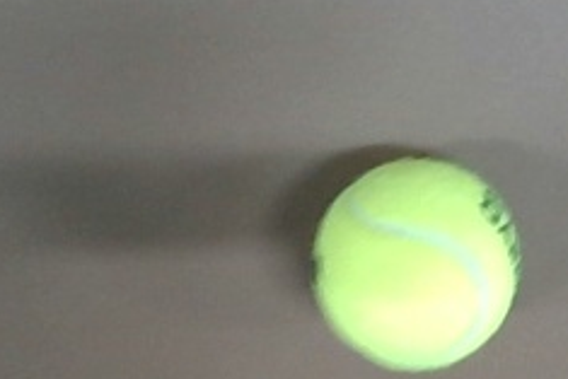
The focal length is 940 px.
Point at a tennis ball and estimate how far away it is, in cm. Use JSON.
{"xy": [416, 252], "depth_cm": 27.8}
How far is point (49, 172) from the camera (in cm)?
32.8
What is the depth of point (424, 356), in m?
0.291
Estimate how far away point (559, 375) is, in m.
0.359
